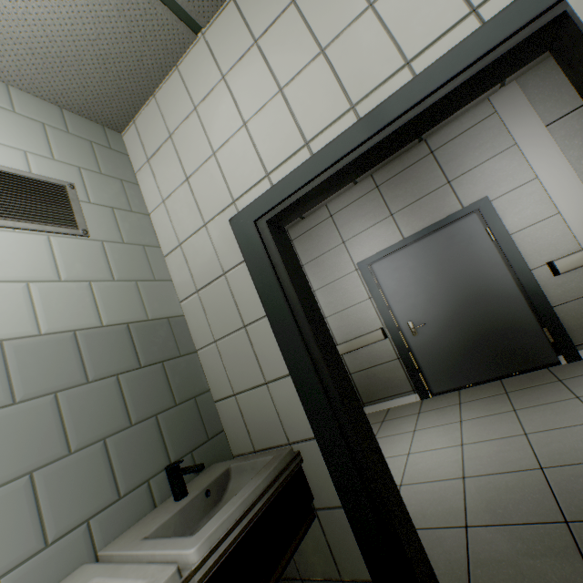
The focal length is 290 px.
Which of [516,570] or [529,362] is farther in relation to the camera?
[529,362]

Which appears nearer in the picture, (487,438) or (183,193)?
(183,193)

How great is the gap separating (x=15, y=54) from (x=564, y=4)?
238 centimetres

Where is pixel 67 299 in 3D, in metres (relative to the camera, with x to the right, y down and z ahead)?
(-1.05, 0.04, 1.38)

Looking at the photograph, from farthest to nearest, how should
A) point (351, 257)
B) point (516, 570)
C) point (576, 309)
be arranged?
point (351, 257) > point (576, 309) > point (516, 570)

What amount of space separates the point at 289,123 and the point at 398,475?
288cm

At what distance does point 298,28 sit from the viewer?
4.67 ft

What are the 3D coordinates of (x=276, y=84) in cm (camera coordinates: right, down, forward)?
(-8, -106, 149)

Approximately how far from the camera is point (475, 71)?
1085 mm

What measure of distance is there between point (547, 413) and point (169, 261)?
3.39 metres

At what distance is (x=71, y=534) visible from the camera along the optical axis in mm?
1054

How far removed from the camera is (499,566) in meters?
1.46

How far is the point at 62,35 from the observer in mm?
1489

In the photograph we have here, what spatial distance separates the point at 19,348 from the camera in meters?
1.16

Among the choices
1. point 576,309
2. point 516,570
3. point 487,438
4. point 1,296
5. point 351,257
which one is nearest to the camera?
point 1,296

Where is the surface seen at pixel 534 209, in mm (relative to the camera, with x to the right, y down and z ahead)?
(2912, -978, 3496)

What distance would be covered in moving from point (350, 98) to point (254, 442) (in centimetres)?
182

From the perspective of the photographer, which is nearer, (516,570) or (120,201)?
(516,570)

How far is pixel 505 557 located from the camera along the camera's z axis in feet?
4.91

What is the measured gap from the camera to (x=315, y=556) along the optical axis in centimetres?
149

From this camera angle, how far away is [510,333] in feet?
11.9

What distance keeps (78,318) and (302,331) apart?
1.07 meters

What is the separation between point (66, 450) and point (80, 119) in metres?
1.95
